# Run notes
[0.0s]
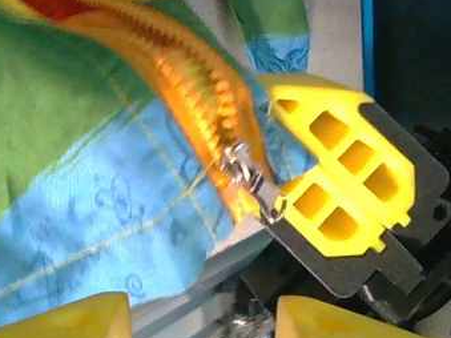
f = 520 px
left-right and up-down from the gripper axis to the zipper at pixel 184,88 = Left: 0.2 in / up: 0.8 in.
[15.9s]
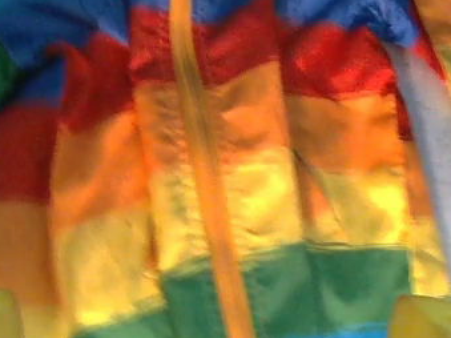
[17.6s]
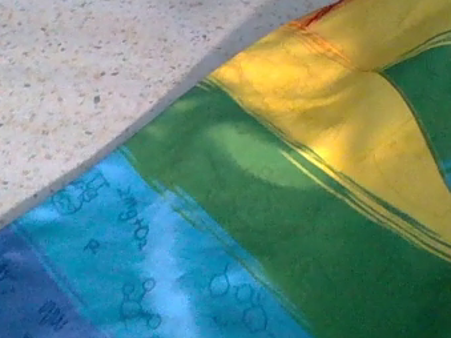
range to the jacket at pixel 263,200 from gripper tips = 4.9 in.
